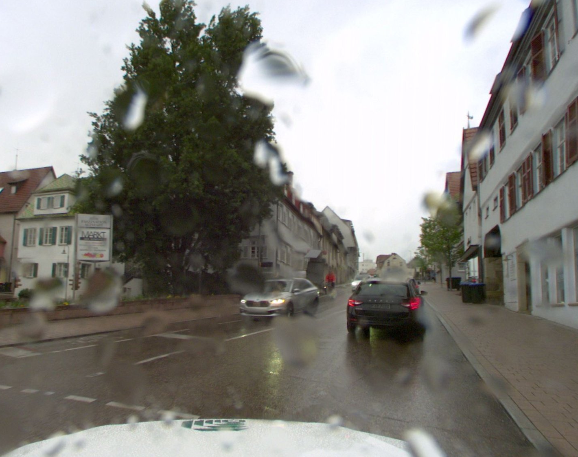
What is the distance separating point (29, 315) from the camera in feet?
34.7

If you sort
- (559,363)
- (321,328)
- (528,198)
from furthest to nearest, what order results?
(528,198) → (321,328) → (559,363)

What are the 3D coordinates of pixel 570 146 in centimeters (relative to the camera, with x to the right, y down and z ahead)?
(689, -196, 1204)

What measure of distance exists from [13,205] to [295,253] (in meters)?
32.6

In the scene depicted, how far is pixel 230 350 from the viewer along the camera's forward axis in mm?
7601

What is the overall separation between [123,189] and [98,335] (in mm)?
10942

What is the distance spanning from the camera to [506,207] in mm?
19201

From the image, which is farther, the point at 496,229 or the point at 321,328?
the point at 496,229

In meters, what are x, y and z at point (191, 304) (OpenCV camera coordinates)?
(-4.44, 3.32, 16.98)

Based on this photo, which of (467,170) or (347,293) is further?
(467,170)

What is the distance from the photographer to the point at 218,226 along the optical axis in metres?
22.4

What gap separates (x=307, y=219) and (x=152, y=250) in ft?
84.5

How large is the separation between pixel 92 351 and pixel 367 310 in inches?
245

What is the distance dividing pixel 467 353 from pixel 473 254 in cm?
2062

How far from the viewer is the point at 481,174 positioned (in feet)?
79.0

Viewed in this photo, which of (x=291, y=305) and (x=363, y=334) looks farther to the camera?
(x=291, y=305)

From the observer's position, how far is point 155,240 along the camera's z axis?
65.3 feet

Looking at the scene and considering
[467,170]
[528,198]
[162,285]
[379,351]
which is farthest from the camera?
[467,170]

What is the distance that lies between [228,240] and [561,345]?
55.8 feet

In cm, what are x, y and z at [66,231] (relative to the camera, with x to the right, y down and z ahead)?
(-2009, 9, 3255)

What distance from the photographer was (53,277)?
1253 inches

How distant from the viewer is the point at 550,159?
44.7 feet

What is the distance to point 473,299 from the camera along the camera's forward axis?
23.5 meters
